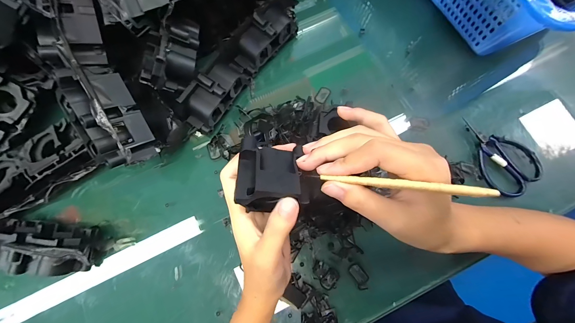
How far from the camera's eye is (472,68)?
0.39 m

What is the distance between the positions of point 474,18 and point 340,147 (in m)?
0.30

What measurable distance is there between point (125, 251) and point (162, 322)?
1.01 metres

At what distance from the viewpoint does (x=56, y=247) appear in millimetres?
261

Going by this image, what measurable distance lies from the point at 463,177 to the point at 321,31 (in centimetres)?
51.7

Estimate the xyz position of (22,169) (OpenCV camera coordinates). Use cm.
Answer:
(-29.4, 0.9, 27.6)

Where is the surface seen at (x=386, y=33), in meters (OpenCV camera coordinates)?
(0.187, -0.242, 0.472)

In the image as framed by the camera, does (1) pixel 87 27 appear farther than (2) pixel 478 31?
No

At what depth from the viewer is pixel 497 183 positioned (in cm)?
31.8

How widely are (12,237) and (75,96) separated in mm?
173

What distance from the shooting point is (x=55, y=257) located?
0.849 ft

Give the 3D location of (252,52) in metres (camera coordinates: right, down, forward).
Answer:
(-0.045, -0.140, 0.320)

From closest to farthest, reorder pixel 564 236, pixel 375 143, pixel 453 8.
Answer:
1. pixel 375 143
2. pixel 564 236
3. pixel 453 8

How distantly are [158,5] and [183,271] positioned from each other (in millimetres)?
294

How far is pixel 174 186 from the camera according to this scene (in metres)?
0.40

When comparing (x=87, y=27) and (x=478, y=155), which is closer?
(x=87, y=27)

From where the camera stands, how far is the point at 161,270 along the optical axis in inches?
11.88

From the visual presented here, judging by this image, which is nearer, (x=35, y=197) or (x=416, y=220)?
(x=416, y=220)

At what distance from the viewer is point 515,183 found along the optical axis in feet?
1.04

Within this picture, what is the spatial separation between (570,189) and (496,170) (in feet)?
0.32

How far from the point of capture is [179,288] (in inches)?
11.79

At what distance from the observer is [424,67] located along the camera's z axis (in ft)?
1.44

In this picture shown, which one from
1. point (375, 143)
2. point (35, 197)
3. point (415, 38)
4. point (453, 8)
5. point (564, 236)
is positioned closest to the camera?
point (375, 143)
